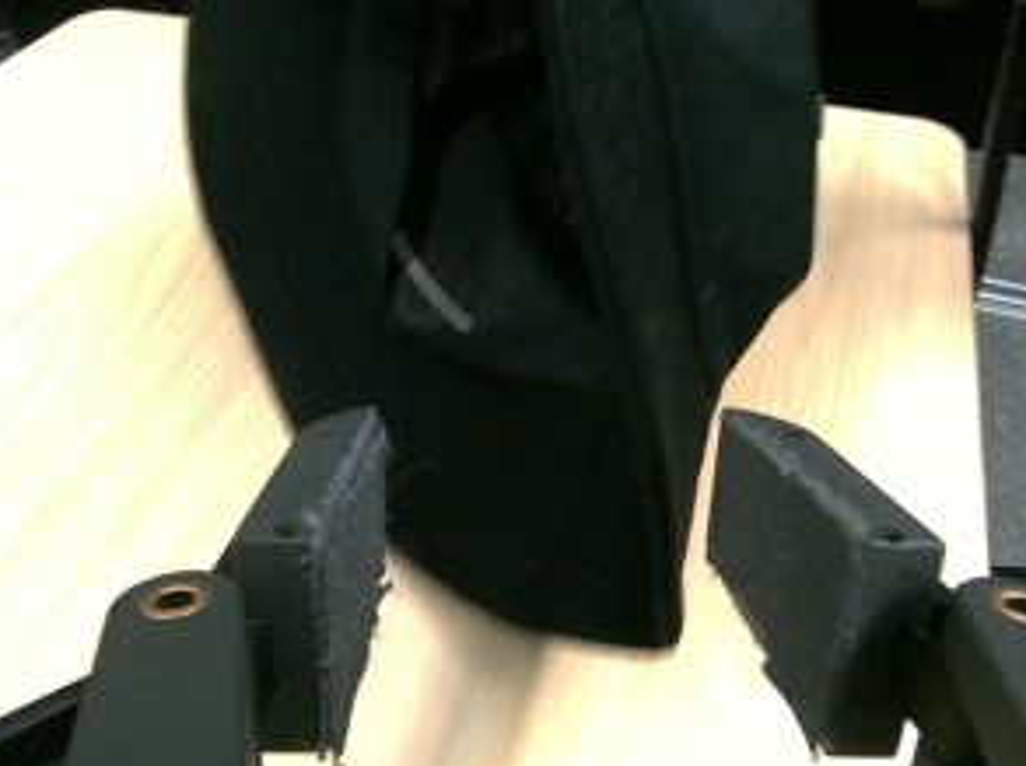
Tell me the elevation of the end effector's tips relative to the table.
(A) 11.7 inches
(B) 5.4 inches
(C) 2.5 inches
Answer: B
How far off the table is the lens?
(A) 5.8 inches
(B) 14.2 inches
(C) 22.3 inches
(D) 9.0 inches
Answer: D
